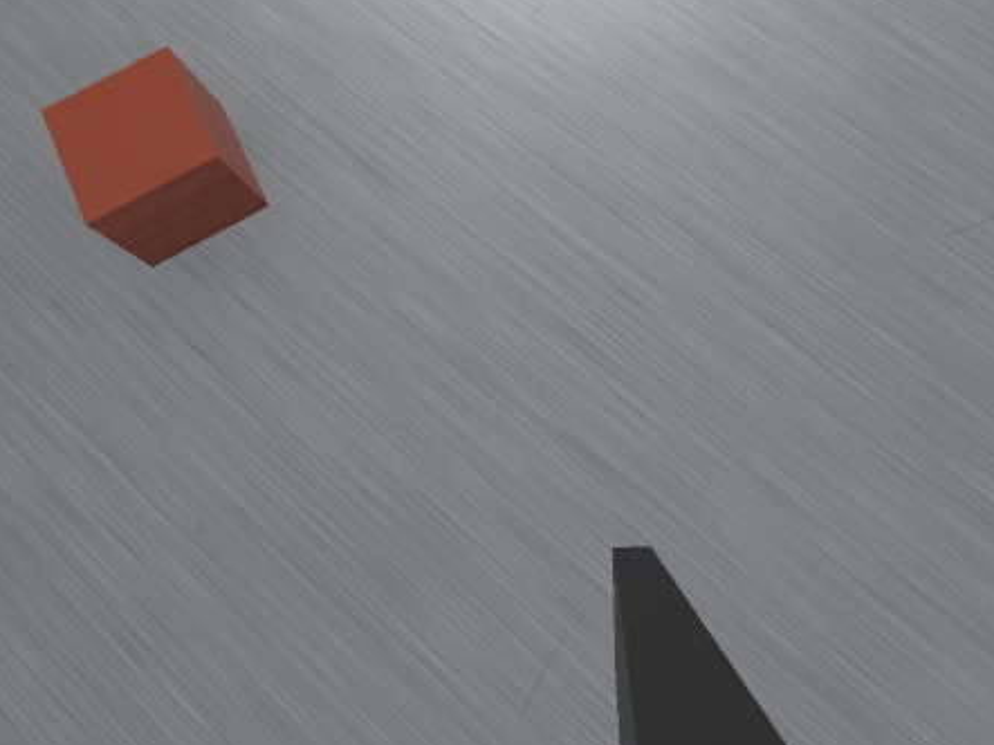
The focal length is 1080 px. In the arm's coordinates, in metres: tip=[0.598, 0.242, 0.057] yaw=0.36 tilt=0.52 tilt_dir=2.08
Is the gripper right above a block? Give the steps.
Block: at (153, 158)
Spot straight below the gripper: (469, 615)
Offset right in the picture ≈ -0.055 m
Offset up in the picture ≈ 0.083 m
Picture right, in the arm's axes = (cos(yaw), sin(yaw)) = (cos(0.36), sin(0.36)) = (0.936, 0.352)
Picture up, in the arm's axes = (-sin(yaw), cos(yaw)) = (-0.352, 0.936)
Move = offset right * picture right + offset up * picture up = -0.055 * (0.936, 0.352) + 0.083 * (-0.352, 0.936) = (-0.081, 0.058) m
Target = tip + move = (0.598, 0.242) + (-0.081, 0.058) = (0.517, 0.300) m
Length of the move = sqrt((-0.081)^2 + 0.058^2) = 0.100 m
Lined up (within 0.02 m)? 0.100 >= 0.02, so no
